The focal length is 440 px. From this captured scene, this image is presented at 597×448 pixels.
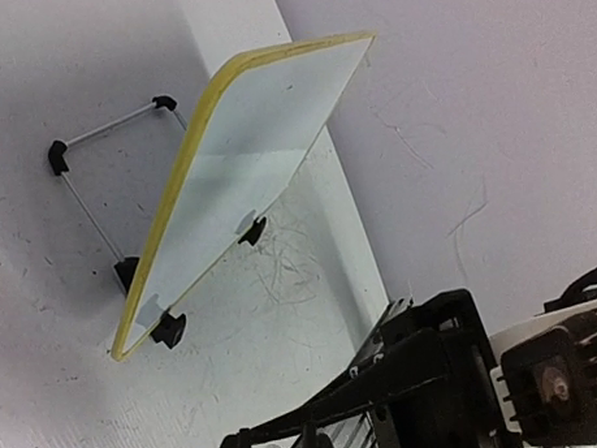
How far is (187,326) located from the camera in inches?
13.99

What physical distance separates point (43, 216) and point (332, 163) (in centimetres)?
53.1

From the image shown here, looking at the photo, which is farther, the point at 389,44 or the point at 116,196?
the point at 389,44

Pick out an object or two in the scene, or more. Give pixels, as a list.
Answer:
- whiteboard (254, 168)

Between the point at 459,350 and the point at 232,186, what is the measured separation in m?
0.157

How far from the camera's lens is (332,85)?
34.2 cm

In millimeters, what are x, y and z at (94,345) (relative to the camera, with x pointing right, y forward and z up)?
(-139, 272, -83)

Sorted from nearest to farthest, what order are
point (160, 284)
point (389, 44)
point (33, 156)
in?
point (160, 284)
point (33, 156)
point (389, 44)

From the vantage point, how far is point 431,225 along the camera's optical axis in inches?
29.94

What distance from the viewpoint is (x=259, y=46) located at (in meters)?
0.634

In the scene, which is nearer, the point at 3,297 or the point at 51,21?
the point at 3,297

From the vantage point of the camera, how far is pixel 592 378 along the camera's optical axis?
0.091 metres

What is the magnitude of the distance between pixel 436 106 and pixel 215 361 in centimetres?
56.3

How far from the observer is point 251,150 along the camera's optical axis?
24.2 centimetres

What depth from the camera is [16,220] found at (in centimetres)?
24.5

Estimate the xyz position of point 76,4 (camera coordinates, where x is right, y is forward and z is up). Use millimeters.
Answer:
(-200, 332, 199)

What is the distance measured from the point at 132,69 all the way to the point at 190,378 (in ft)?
0.927

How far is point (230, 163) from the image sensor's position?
0.220m
